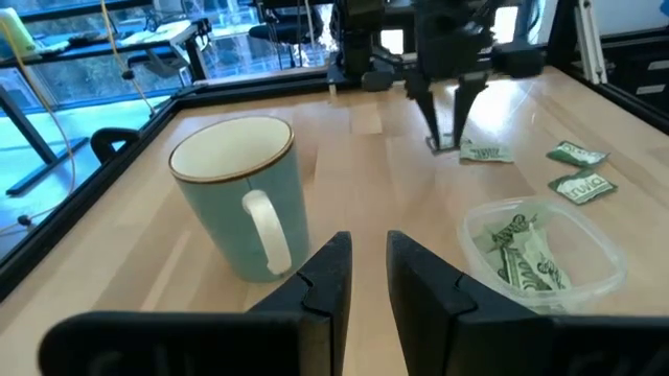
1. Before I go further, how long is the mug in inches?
5.5 inches.
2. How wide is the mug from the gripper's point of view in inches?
3.2 inches.
